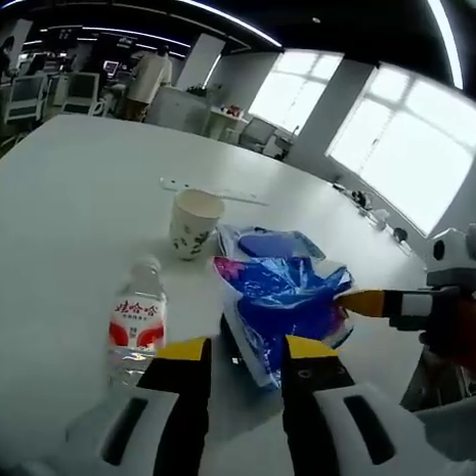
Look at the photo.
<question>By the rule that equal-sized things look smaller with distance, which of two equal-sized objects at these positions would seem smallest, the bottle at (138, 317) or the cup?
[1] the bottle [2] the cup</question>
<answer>2</answer>
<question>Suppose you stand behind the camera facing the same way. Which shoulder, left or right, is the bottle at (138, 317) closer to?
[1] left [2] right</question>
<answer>1</answer>
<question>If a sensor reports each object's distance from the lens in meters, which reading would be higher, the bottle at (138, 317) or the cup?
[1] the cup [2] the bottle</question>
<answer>1</answer>
